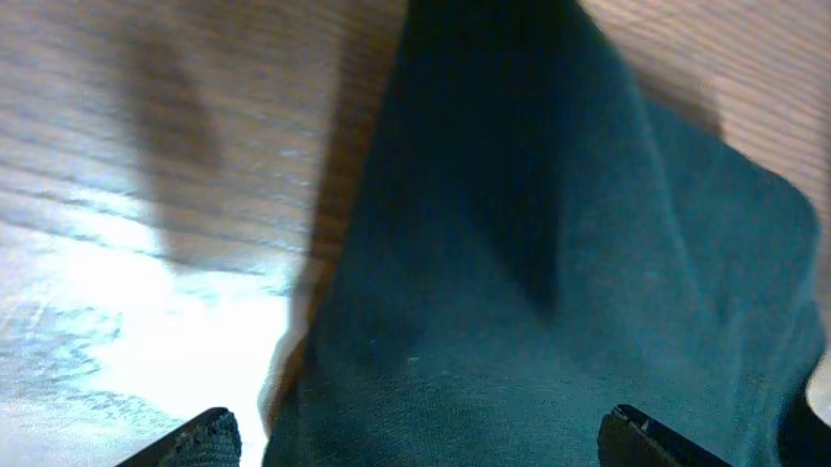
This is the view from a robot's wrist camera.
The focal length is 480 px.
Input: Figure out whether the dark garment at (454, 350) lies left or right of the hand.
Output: right
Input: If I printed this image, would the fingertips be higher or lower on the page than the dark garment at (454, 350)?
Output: lower
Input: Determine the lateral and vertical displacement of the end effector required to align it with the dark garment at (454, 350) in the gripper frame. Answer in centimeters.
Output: right by 1.3 / down by 3.5
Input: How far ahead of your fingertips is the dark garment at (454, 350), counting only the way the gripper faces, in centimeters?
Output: 7.4
